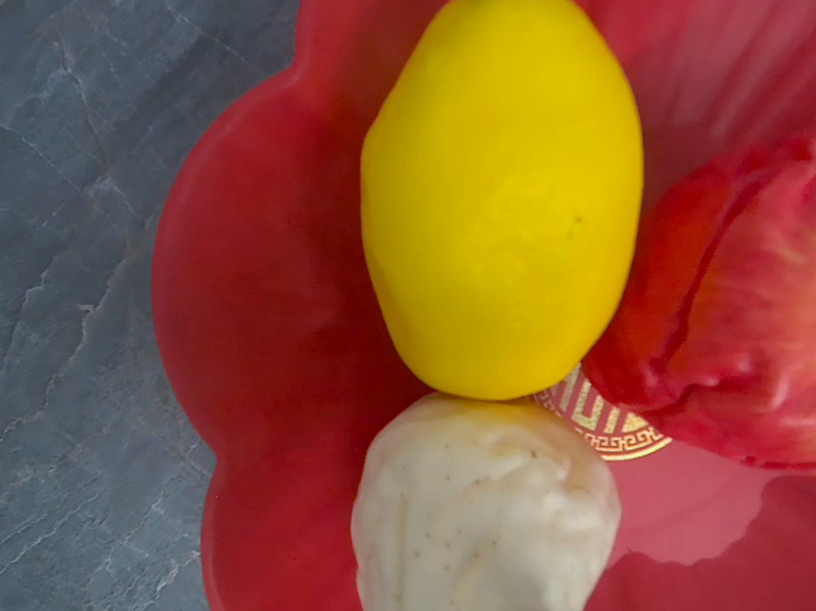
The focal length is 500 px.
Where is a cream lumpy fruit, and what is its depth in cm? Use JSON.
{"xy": [469, 568], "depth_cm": 9.8}
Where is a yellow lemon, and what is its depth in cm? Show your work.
Position in the image: (500, 183)
Edges: (361, 160), (640, 207)
Apparent span = √((640 - 361)² + (207 - 160)²) = 283 px
Actual span ≈ 5.6 cm
Depth = focal length × actual span / apparent span = 500 × 5.6 / 283 = 9.9 cm
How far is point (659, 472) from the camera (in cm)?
16.2
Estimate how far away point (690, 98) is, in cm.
14.3
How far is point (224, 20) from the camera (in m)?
0.157
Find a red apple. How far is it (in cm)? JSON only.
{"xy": [808, 315], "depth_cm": 8.8}
